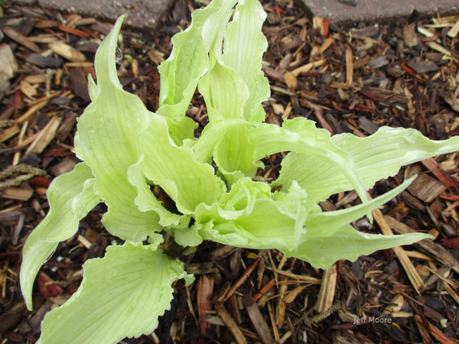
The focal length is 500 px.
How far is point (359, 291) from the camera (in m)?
0.431
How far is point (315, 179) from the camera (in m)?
0.362
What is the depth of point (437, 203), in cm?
47.5
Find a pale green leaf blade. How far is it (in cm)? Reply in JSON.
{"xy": [115, 145], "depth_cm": 31.9}
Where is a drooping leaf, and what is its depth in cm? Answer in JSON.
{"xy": [292, 224], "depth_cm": 29.6}
